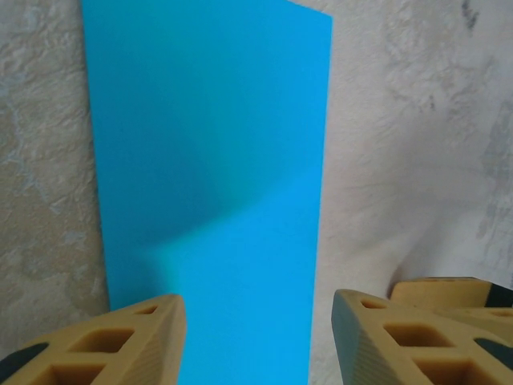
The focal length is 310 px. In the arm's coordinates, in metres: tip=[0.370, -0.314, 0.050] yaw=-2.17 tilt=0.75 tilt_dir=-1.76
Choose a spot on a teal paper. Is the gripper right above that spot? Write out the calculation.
Teal paper: pixel (209, 90)
Where the gripper would land: (205, 273)
Gap right in the picture ≈ 0.001 m
Gap up in the picture ≈ 0.065 m
Picture right, in the arm's axes = (cos(yaw), sin(yaw)) = (cos(-2.17), sin(-2.17)) = (-0.564, -0.826)
Picture up, in the arm's axes = (-sin(yaw), cos(yaw)) = (0.826, -0.564)
Move = gap right · picture right + gap up · picture up = 0.001 · (-0.564, -0.826) + 0.065 · (0.826, -0.564) = (0.053, -0.037) m
New position = tip + move = (0.370, -0.314) + (0.053, -0.037) = (0.423, -0.351) m
Length of the move = √(0.053² + (-0.037)²) = 0.065 m
Lined up (within 0.02 m)? 0.065 ≥ 0.02, so no
